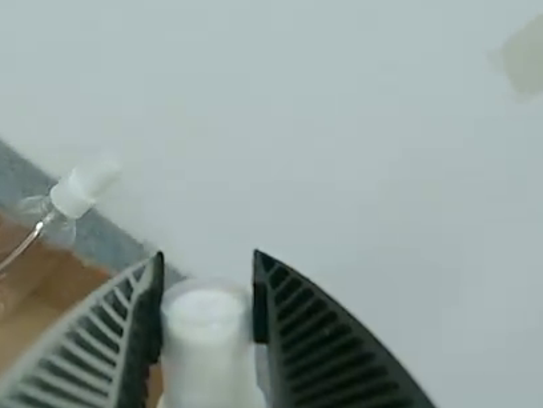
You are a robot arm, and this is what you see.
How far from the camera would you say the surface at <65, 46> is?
Looks like 21.1 inches.
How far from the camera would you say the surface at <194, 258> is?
Looks like 25.5 inches.
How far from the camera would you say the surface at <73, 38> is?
Looks like 21.0 inches.
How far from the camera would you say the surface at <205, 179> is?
Looks like 23.7 inches.
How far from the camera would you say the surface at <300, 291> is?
Looks like 4.6 inches.
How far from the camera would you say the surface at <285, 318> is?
Looks like 4.4 inches.
